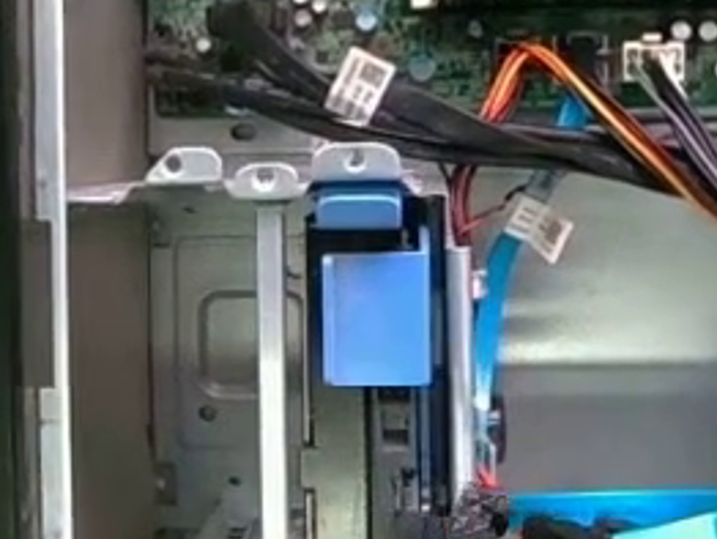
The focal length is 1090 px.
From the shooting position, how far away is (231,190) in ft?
0.706

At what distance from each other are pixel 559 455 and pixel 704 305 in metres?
0.071

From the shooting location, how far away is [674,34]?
33.2cm

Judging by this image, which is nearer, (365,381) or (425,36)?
(365,381)

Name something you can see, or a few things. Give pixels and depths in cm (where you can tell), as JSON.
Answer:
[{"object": "disk", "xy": [384, 302], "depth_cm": 21.6}, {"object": "blue flat cable", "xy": [652, 521]}]

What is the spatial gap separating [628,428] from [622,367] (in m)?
0.020

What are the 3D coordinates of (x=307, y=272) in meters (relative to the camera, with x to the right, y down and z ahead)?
(-0.010, 0.000, 0.220)

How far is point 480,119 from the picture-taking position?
0.282 meters

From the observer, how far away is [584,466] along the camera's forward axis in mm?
376

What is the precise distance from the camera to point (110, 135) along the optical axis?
316 mm

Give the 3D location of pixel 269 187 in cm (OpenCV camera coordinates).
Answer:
(-1.7, -1.6, 21.3)

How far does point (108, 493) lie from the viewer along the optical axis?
12.39 inches

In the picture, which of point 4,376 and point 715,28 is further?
point 715,28

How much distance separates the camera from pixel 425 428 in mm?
225

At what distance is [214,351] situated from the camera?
37.6cm

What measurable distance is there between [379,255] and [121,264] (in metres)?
0.147

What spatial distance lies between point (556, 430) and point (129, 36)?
193mm
